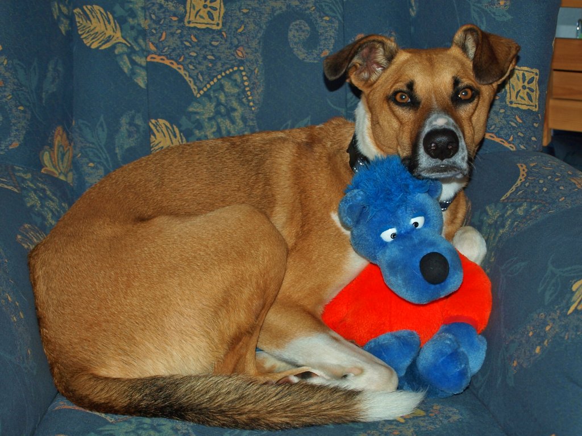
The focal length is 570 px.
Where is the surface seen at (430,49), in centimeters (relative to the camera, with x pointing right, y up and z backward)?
(72, 87, -294)

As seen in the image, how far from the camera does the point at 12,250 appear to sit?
2.33 meters

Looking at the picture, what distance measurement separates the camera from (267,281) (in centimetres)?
242

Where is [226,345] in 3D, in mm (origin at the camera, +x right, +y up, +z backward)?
(-257, -510, -2270)

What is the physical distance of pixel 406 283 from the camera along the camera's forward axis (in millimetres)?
2133

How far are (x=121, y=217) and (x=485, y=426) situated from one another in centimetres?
171

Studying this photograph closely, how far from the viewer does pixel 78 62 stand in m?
3.09

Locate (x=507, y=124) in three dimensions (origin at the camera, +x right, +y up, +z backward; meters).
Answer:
(1.13, 0.49, -2.97)

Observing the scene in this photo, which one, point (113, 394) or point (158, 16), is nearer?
point (113, 394)

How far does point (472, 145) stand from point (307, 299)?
1.06 meters

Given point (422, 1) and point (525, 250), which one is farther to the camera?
point (422, 1)

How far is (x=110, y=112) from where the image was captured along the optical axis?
308cm

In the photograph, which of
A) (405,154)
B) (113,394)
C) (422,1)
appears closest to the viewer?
(113,394)

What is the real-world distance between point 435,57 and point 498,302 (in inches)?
47.1

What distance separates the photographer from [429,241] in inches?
84.5

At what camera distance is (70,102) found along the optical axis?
3105mm

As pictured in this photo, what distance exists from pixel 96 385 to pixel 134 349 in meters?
0.18

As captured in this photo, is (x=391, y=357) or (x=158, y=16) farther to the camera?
(x=158, y=16)

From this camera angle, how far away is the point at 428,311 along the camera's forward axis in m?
2.35

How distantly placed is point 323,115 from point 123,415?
189cm

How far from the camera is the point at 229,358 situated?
90.2 inches

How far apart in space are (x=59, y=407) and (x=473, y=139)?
6.98 ft

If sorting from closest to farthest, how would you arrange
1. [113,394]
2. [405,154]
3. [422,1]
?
[113,394] → [405,154] → [422,1]
